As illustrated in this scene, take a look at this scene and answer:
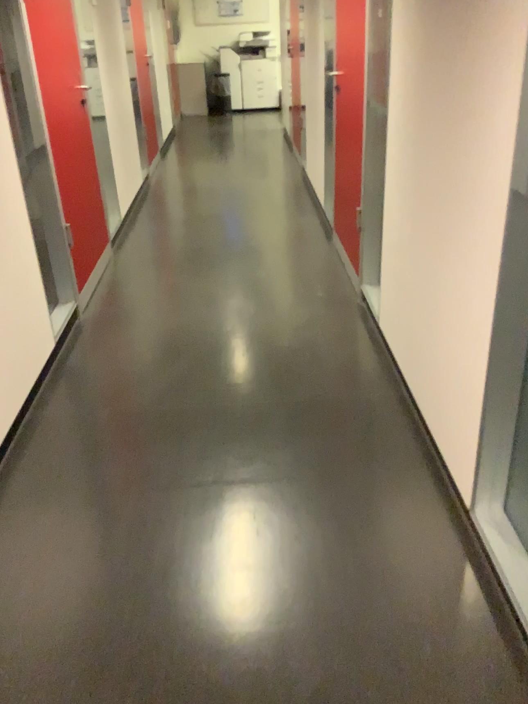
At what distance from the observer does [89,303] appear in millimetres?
3580

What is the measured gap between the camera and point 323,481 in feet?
7.08

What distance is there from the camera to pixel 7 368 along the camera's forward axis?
233 cm

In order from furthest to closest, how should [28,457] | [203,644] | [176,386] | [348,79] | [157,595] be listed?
[348,79] → [176,386] → [28,457] → [157,595] → [203,644]

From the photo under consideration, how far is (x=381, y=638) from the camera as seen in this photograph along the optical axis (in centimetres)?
162

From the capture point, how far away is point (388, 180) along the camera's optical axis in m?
2.72

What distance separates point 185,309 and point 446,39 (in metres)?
2.03

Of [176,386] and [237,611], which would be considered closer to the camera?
[237,611]

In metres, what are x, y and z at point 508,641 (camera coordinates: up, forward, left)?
(-0.70, 1.59, -0.59)

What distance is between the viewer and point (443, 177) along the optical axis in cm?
190

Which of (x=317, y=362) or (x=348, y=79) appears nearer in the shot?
(x=317, y=362)

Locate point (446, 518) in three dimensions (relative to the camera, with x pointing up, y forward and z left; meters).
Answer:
(-0.50, 1.97, -0.55)

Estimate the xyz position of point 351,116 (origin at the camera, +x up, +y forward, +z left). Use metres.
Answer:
(1.22, 3.31, -0.45)

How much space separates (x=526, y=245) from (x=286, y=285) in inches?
92.1

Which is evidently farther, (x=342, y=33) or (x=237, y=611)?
(x=342, y=33)

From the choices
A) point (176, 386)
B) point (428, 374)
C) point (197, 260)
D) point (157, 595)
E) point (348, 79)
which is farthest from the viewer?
point (197, 260)

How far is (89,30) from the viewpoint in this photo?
3.82m

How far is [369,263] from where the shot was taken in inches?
127

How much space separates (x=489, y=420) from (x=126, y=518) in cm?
112

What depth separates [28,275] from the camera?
8.55ft

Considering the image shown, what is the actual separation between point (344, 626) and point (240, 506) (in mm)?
528

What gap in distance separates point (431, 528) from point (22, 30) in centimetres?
257

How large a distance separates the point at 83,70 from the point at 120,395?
214 centimetres
